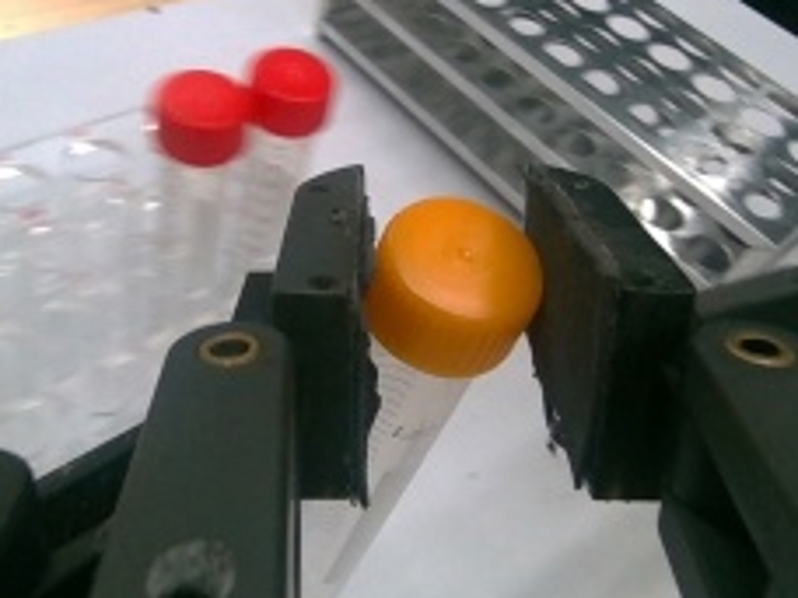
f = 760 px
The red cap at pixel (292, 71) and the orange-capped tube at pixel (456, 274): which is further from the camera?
The red cap
